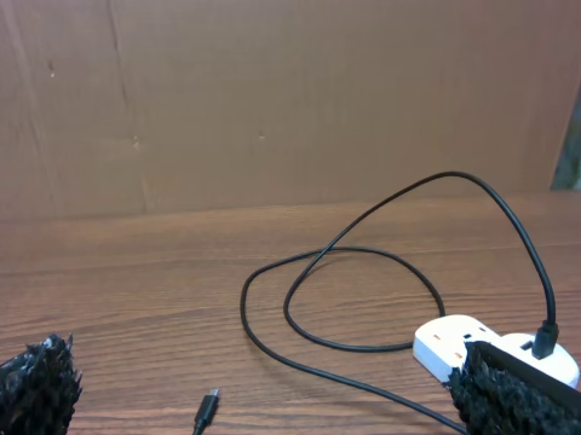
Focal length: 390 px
Prompt: For a grab at the centre of this view, which way would the grab be too far relative to the white adapter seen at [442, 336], left or right?
Response: left

Prompt: Quick one: tapping the white adapter to move it nearer the black plug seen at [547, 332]. right or left side, as seen in the image?
Response: left

Prompt: Is the claim 'the black plug is not on the left side of the photo' correct?
Response: yes

